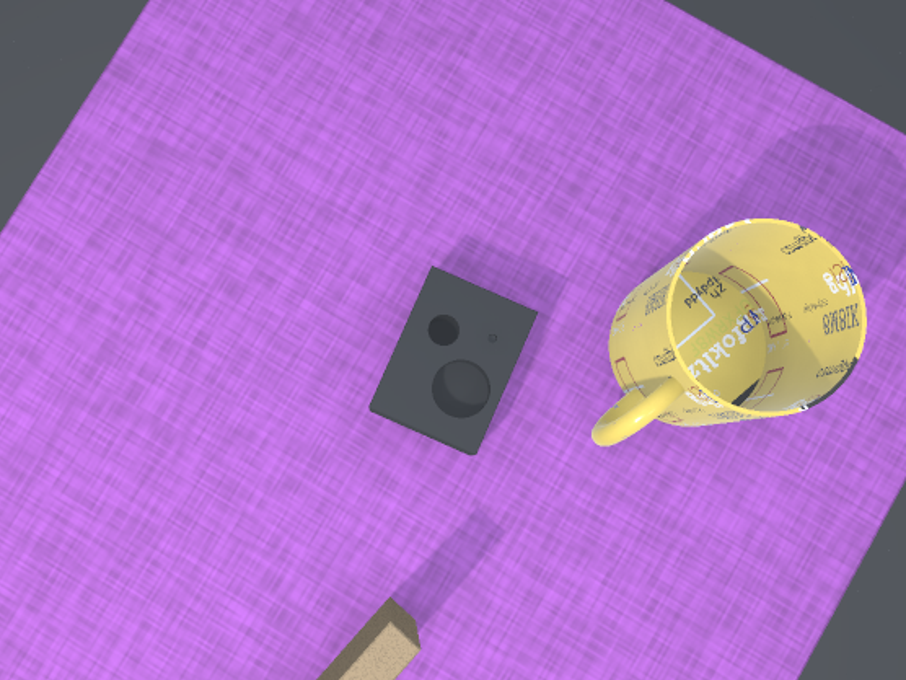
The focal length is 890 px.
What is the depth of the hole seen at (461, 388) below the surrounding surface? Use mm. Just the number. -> 12
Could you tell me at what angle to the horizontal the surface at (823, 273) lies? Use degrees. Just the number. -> 90
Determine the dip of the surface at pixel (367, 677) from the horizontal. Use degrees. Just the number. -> 0
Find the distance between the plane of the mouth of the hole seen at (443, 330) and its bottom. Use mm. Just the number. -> 19
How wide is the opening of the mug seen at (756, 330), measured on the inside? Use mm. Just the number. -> 84
